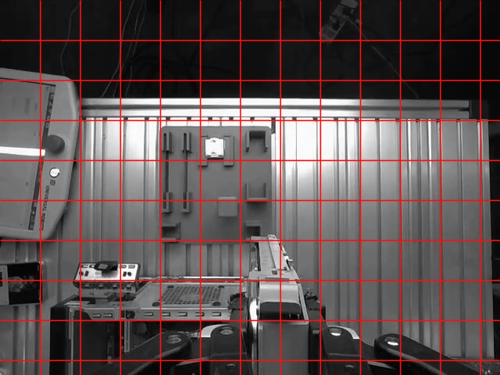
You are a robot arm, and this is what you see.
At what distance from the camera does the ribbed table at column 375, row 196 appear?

58.3 centimeters

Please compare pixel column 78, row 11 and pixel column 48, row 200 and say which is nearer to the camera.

Pixel column 48, row 200

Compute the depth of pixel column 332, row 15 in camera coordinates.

141.3 centimeters

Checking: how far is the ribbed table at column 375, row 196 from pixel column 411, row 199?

7.1 centimeters

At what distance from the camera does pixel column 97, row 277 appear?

44.0 centimeters

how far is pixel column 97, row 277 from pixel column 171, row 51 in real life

123.2 centimeters

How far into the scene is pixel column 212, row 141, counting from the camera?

56.1 centimeters

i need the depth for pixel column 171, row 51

140.1 centimeters

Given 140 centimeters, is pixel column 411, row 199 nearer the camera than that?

Yes

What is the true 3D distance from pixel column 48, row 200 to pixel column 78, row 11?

127.9 centimeters

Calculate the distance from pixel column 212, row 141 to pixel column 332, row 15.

120.3 centimeters

